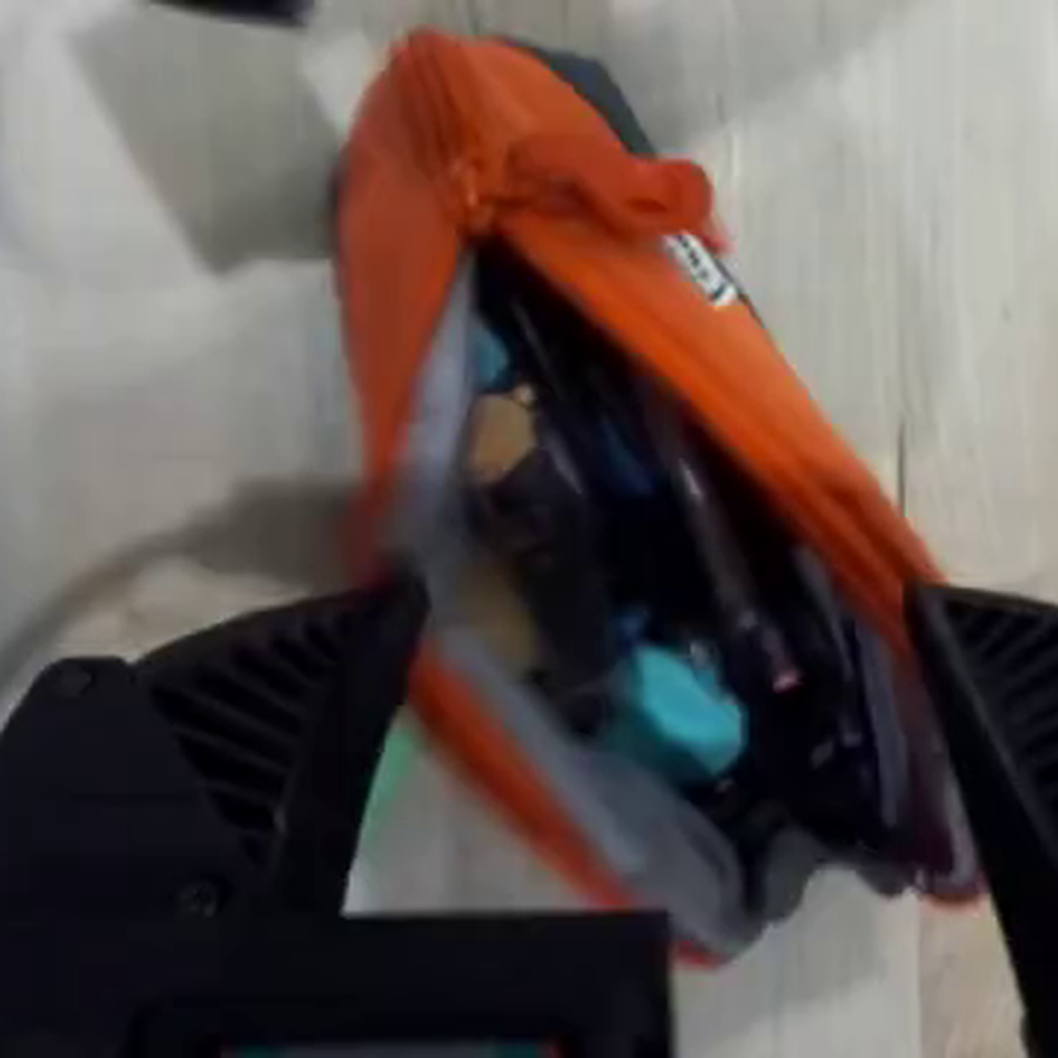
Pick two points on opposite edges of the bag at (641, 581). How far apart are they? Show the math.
True size ~ 21.0 cm
Endpoints: (361, 106), (812, 870)
Size in the image = sqrt((812 - 361)**2 + (870 - 106)**2) = 887 px
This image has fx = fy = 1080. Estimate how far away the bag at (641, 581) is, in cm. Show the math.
Distance from the camera = focal length * true size / size in the image = 1080 * 21.0 / 887 = 25.6 cm
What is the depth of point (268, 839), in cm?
12.1
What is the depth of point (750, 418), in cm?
21.4
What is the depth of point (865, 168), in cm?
30.1
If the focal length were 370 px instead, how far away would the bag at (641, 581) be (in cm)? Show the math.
Distance from the camera = focal length * true size / size in the image = 370 * 21.0 / 887 = 8.8 cm
